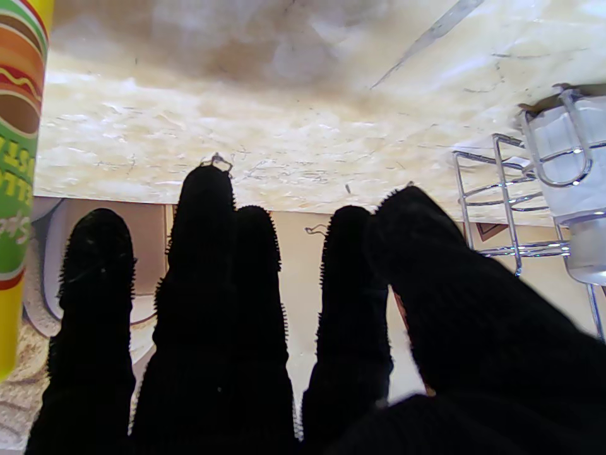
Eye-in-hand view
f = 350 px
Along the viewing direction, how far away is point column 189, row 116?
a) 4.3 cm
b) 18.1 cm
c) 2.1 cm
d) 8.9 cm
b
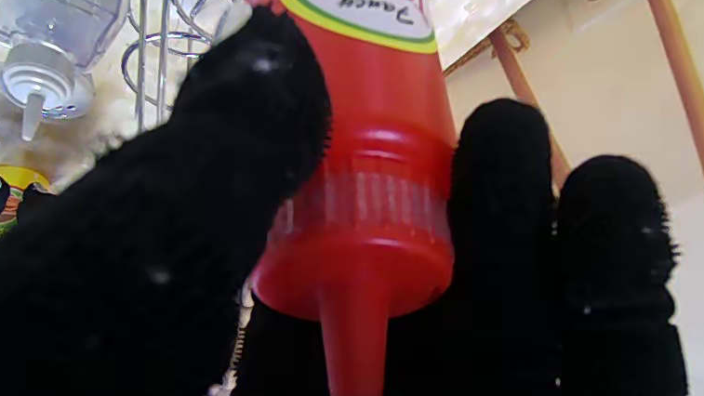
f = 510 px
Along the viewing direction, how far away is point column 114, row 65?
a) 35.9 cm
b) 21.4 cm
a
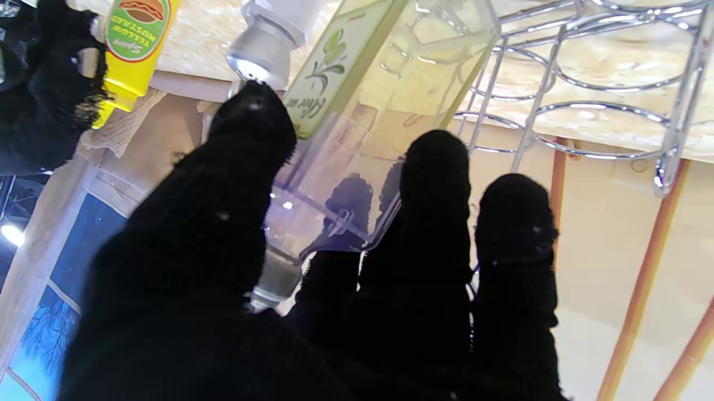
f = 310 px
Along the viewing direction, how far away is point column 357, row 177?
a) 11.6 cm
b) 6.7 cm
a
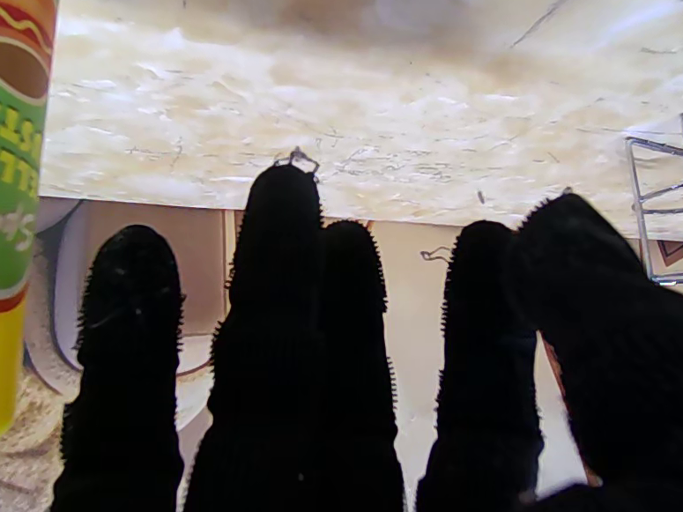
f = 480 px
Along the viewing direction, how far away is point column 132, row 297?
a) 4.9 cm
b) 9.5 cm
b
